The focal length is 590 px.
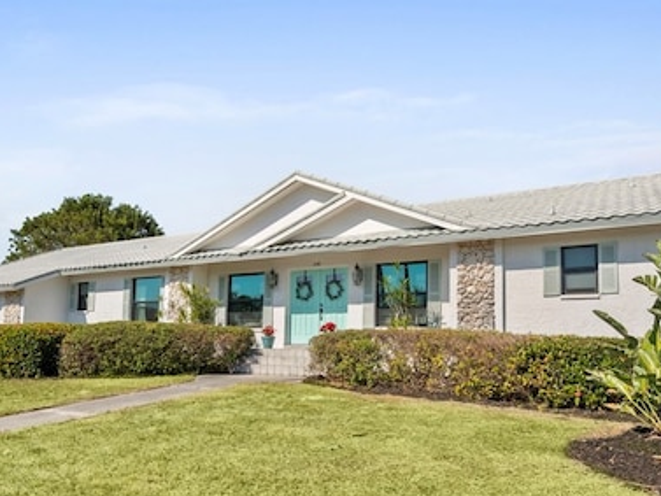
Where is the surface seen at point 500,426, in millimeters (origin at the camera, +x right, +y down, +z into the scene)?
(2333, 2482, 8196)

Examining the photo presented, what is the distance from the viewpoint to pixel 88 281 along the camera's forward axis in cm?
2405

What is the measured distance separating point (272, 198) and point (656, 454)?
49.1 ft

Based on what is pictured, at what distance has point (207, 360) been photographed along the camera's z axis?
1514 cm

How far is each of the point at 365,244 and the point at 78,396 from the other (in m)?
8.45

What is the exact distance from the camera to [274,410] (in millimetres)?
9314

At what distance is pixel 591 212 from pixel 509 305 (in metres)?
2.86

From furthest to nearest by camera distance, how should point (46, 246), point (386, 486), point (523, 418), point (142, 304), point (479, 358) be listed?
point (46, 246), point (142, 304), point (479, 358), point (523, 418), point (386, 486)

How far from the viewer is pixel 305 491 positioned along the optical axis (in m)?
5.15

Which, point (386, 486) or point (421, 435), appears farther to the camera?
point (421, 435)

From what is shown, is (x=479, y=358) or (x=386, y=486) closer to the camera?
(x=386, y=486)

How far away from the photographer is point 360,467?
604 centimetres

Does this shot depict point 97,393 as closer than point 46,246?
Yes

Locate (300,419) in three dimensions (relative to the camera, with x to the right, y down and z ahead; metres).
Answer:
(-0.45, 2.56, 8.62)

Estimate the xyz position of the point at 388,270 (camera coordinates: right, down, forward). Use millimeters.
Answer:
(1663, 692, 17392)

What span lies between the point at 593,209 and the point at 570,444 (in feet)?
28.9

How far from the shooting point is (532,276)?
48.3 ft

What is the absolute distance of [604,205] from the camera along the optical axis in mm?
14833

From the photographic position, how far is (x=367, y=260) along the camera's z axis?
17679mm

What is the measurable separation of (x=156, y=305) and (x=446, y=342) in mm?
13448

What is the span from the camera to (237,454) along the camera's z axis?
650 cm

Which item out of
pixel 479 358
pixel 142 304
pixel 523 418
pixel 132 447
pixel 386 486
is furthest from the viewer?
pixel 142 304

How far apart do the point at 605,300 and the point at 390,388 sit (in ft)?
18.3
